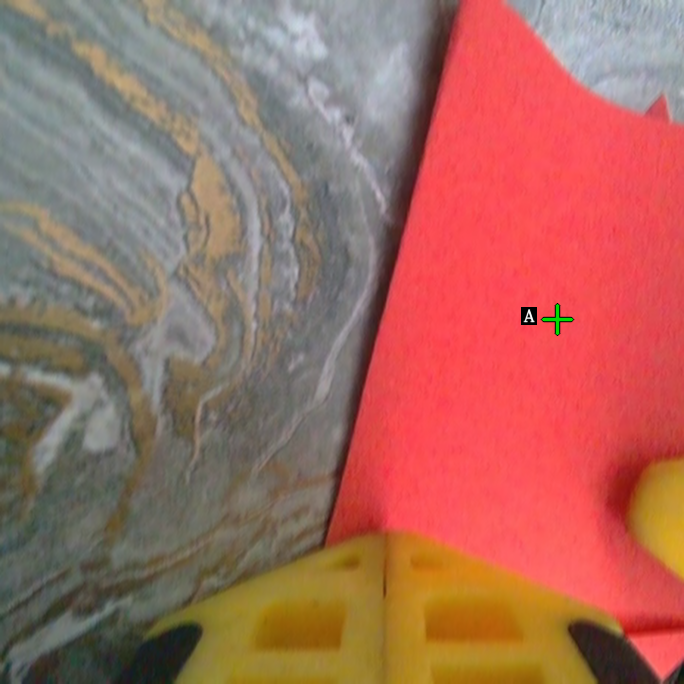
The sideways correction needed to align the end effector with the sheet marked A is 30 mm right.
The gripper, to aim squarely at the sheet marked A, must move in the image up.
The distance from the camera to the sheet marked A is 97 mm.
